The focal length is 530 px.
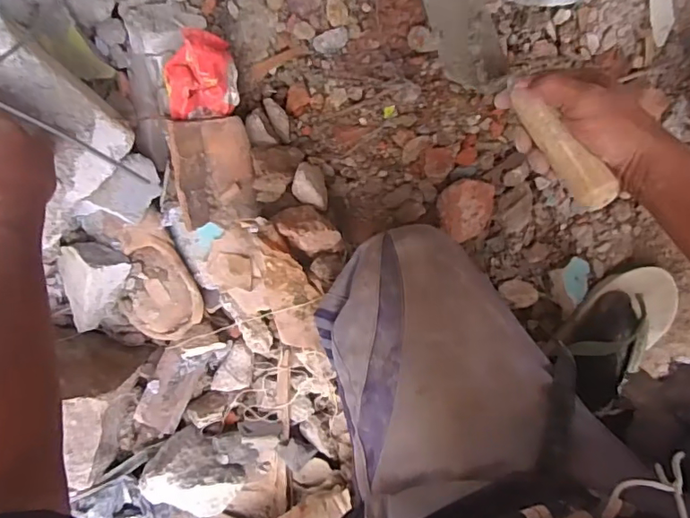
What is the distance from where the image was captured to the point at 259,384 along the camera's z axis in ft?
2.260

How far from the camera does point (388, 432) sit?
47.4cm

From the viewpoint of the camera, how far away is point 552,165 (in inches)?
16.89

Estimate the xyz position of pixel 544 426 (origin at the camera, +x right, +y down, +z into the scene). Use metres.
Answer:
(0.171, 0.143, 0.454)

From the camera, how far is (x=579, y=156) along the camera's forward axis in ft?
1.334

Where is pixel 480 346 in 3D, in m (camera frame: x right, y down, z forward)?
(0.126, 0.081, 0.494)

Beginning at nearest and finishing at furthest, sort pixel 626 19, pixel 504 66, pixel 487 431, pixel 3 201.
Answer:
pixel 3 201 → pixel 487 431 → pixel 504 66 → pixel 626 19

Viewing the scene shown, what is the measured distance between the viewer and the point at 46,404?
0.332 m

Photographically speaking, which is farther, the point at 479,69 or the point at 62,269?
the point at 62,269

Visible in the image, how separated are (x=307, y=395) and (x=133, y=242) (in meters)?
0.284

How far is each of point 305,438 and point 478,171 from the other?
15.89 inches

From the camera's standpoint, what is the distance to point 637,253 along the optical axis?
0.644 metres

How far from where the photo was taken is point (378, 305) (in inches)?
20.64

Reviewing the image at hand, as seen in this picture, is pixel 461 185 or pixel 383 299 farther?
pixel 461 185

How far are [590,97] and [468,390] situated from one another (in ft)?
0.854

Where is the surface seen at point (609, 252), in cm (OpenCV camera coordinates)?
(32.5, -0.8, 65.1)

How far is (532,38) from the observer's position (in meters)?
0.597

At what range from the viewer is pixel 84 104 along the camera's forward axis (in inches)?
19.62

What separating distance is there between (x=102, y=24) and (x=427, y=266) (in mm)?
434

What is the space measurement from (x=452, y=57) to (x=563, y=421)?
0.336 metres

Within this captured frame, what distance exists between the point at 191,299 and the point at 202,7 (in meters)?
0.331

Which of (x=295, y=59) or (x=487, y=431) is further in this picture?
(x=295, y=59)

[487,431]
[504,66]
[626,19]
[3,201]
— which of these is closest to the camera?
[3,201]
